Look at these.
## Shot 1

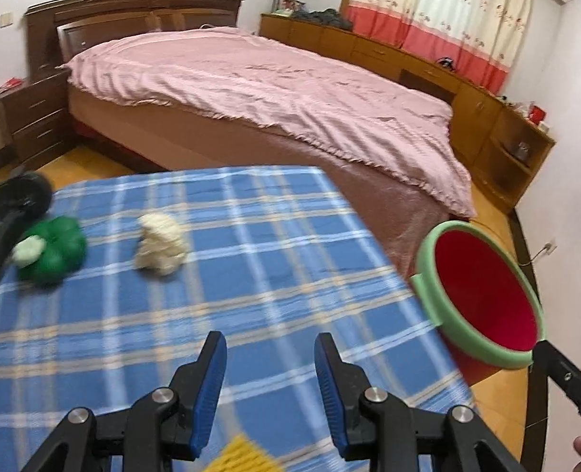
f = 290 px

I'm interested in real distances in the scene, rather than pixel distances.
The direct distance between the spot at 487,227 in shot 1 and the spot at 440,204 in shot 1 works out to 1.382 m.
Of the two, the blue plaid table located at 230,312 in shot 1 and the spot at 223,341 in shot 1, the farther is the blue plaid table located at 230,312 in shot 1.
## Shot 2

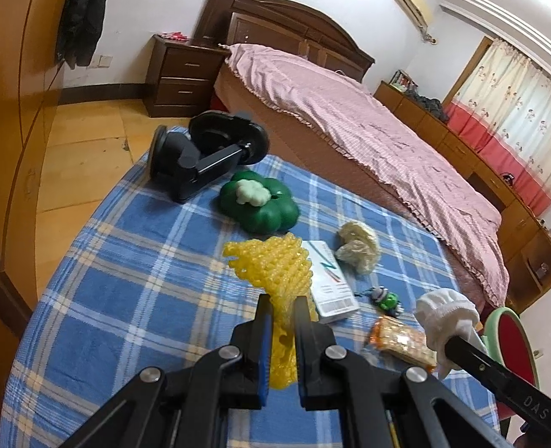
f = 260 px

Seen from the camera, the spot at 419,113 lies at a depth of 2.705 m.
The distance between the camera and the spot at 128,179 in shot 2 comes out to 0.263 m.
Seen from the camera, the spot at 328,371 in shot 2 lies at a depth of 0.071 m.
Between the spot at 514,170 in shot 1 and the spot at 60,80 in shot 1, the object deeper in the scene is the spot at 514,170 in shot 1.
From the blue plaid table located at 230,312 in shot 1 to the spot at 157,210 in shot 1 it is 0.172 m.
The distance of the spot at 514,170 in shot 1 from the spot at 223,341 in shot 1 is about 2.697 m.
